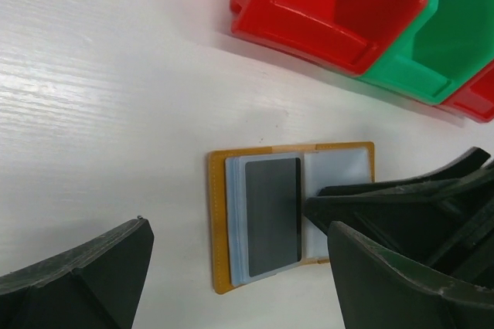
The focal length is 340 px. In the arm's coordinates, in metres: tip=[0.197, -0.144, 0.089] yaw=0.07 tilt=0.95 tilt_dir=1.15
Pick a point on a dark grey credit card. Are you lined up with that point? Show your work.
Dark grey credit card: pixel (272, 175)
Going straight down, the gripper lands at: (170, 204)
Offset right in the picture ~ 0.076 m
Offset up in the picture ~ 0.017 m
Picture right, in the arm's axes = (cos(yaw), sin(yaw)) = (cos(0.07), sin(0.07)) = (0.998, 0.070)
Picture up, in the arm's axes = (-sin(yaw), cos(yaw)) = (-0.070, 0.998)
Move = offset right * picture right + offset up * picture up = 0.076 * (0.998, 0.070) + 0.017 * (-0.070, 0.998) = (0.075, 0.022) m
New position = tip + move = (0.197, -0.144) + (0.075, 0.022) = (0.272, -0.122) m
Length of the move = sqrt(0.075**2 + 0.022**2) = 0.078 m
Lined up (within 0.02 m)? 0.078 >= 0.02, so no
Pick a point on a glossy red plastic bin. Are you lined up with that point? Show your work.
Glossy red plastic bin: pixel (338, 32)
Going straight down, the gripper lands at: (170, 204)
Offset right in the picture ~ 0.105 m
Offset up in the picture ~ 0.117 m
Picture right, in the arm's axes = (cos(yaw), sin(yaw)) = (cos(0.07), sin(0.07)) = (0.998, 0.070)
Picture up, in the arm's axes = (-sin(yaw), cos(yaw)) = (-0.070, 0.998)
Move = offset right * picture right + offset up * picture up = 0.105 * (0.998, 0.070) + 0.117 * (-0.070, 0.998) = (0.097, 0.124) m
New position = tip + move = (0.197, -0.144) + (0.097, 0.124) = (0.294, -0.020) m
Length of the move = sqrt(0.097**2 + 0.124**2) = 0.157 m
Lined up (within 0.02 m)? 0.157 >= 0.02, so no
